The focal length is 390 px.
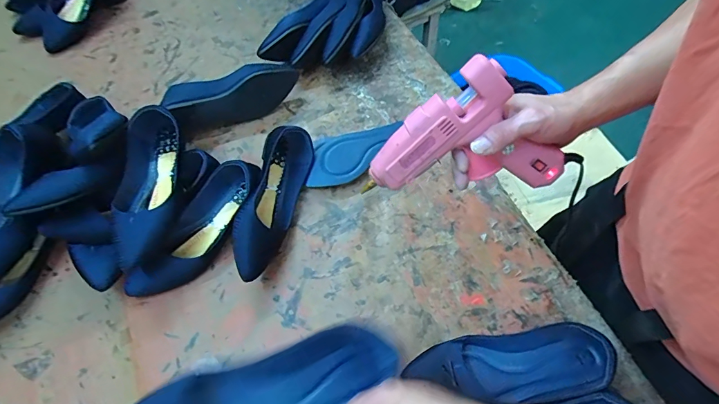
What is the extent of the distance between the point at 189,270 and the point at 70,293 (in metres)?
0.191

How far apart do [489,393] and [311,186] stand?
1.317ft

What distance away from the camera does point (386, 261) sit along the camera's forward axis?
60.1cm

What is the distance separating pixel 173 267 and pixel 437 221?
413 mm

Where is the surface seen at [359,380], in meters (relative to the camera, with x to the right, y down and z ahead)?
(0.000, 0.171, 0.370)

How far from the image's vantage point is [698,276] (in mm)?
273

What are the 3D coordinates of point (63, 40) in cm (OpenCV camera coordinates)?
(-66.8, -36.5, 87.3)

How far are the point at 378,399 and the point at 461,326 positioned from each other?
0.276 meters

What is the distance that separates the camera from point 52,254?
60.2 cm

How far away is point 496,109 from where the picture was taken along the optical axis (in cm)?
37.2

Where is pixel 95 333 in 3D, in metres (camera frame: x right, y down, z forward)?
(-0.392, 0.196, 0.573)

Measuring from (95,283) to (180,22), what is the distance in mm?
665

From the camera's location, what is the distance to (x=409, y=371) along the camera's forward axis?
492 mm

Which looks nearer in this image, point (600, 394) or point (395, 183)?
point (395, 183)

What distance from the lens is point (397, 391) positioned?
304 millimetres

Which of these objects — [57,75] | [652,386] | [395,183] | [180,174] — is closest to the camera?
[395,183]

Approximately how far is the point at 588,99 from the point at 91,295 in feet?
2.331

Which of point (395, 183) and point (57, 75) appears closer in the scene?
point (395, 183)

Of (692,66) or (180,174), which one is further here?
(180,174)

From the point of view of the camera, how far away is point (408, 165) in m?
0.395

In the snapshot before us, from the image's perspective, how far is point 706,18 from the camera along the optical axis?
285 millimetres

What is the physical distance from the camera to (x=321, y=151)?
2.182ft

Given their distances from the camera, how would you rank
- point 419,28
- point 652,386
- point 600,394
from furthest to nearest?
point 419,28
point 652,386
point 600,394
